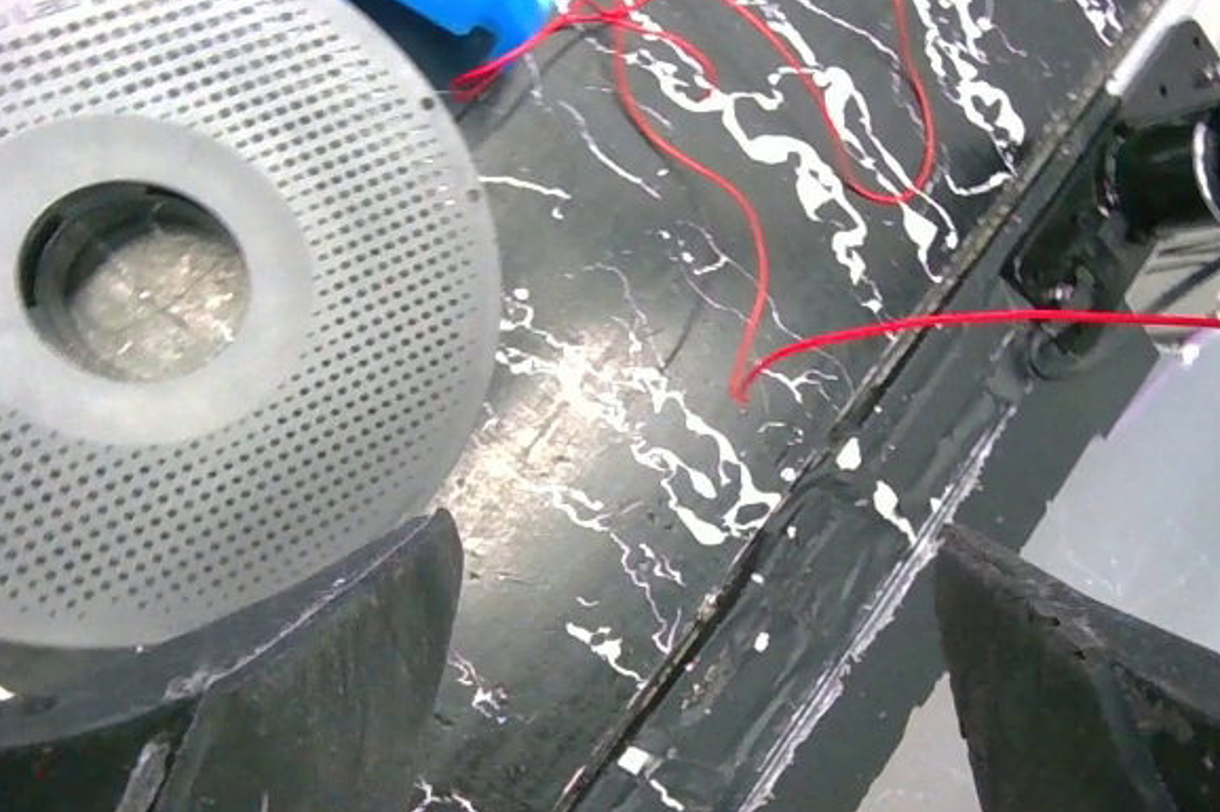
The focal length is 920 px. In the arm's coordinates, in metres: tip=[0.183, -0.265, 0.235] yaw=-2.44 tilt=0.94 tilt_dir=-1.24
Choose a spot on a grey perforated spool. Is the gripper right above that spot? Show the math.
Grey perforated spool: pixel (77, 47)
Spot straight below the gripper: (437, 453)
Gap right in the picture: about -0.105 m
Gap up in the picture: about 0.113 m
Picture right, in the arm's axes = (cos(yaw), sin(yaw)) = (cos(-2.44), sin(-2.44)) = (-0.764, -0.645)
Picture up, in the arm's axes = (-sin(yaw), cos(yaw)) = (0.645, -0.764)
Move = gap right * picture right + gap up * picture up = -0.105 * (-0.764, -0.645) + 0.113 * (0.645, -0.764) = (0.153, -0.019) m
Goal = tip + move = (0.183, -0.265) + (0.153, -0.019) = (0.336, -0.284) m
Distance to move = sqrt(0.153^2 + (-0.019)^2) = 0.154 m
Lined up (within 0.02 m)? 0.154 >= 0.02, so no
